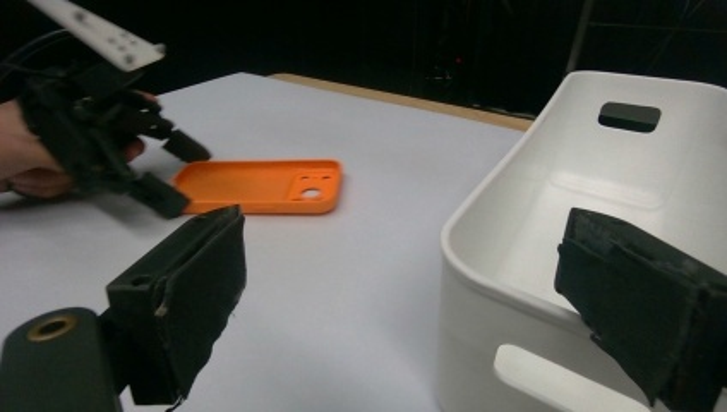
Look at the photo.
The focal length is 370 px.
Say whether the long white bin at <479, 284> is located less than 220 mm from the camera that shot this.
[A] Yes
[B] No
[A] Yes

Less than 30 mm between the lens and the spot at <681, 393>?
[A] No
[B] Yes
[A] No

Work out how far the spot at <359, 21> is from the case at <258, 184>.
[A] 3872 mm
[B] 1374 mm
[C] 818 mm
[D] 2306 mm
[B] 1374 mm

The spot at <456, 296> is it farther from camera than the case at <258, 184>?
[A] Yes
[B] No
[B] No

Which one is less deep in the scene, the spot at <225, 52> or the spot at <530, 59>?
[A] the spot at <225, 52>
[B] the spot at <530, 59>
[A] the spot at <225, 52>

What's the distance between the long white bin at <479, 284> and the spot at <530, 59>?
[A] 20502 mm
[B] 1974 mm
[C] 4307 mm
[D] 9397 mm
[B] 1974 mm

